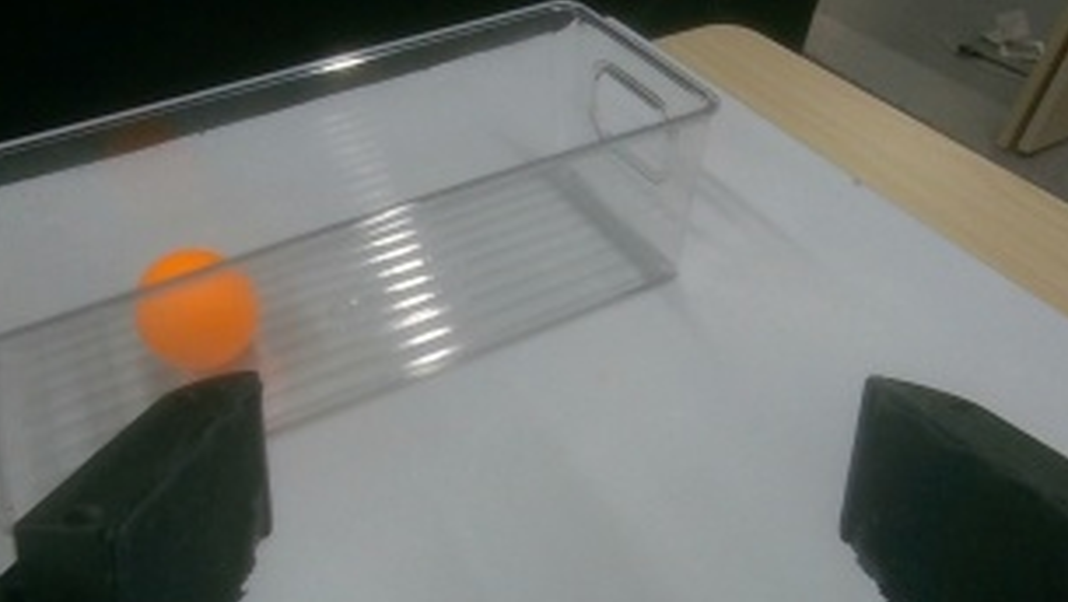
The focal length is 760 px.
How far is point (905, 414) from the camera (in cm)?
8.5
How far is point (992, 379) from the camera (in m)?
0.262
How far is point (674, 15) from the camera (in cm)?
140.9
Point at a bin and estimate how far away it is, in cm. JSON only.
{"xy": [481, 204], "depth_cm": 22.8}
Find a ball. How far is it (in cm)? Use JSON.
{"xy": [197, 309], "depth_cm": 20.9}
